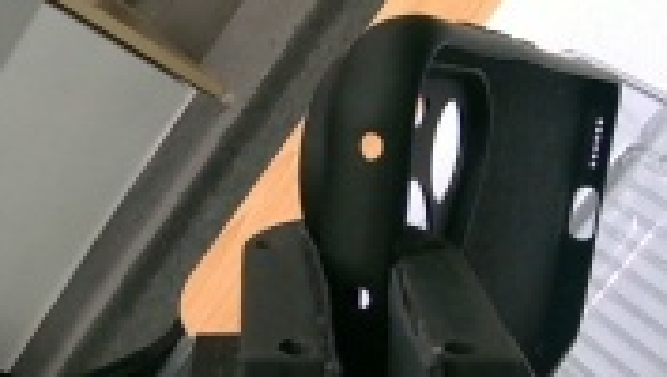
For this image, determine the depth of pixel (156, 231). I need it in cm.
158.5 cm or so.
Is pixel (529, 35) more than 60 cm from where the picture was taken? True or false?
False
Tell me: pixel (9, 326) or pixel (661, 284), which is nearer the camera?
It's pixel (661, 284).
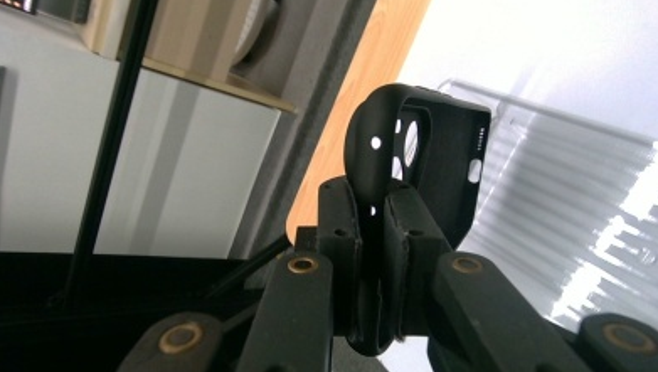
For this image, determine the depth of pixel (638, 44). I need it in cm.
22.3 cm or so.
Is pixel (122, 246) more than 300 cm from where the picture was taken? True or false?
False
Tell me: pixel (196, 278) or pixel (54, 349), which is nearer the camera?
It's pixel (54, 349).
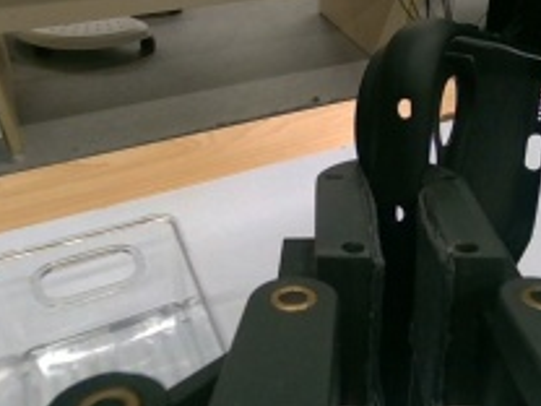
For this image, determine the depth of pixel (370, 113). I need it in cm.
10.2 cm or so.
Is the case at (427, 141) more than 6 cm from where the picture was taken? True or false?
True
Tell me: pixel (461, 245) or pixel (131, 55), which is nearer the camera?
It's pixel (461, 245).
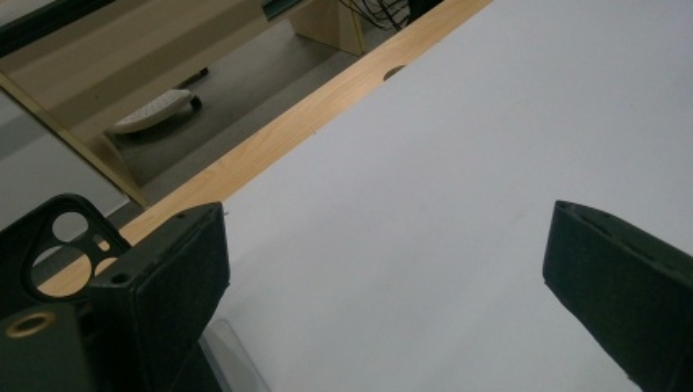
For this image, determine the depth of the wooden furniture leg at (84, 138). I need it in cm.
114.5 cm or so.
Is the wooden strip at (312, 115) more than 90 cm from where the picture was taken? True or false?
False
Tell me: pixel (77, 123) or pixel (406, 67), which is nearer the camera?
It's pixel (406, 67).
